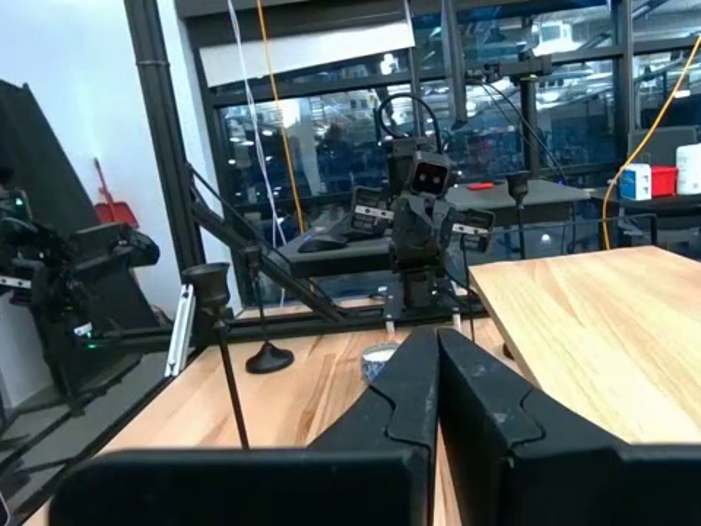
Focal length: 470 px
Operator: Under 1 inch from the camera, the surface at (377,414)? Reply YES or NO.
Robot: NO
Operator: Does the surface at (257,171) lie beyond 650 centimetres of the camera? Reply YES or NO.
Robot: NO
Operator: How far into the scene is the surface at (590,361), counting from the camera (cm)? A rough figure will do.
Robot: Somewhere near 25 centimetres.
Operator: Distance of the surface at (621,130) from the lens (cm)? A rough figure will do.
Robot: I'd say 326 centimetres.
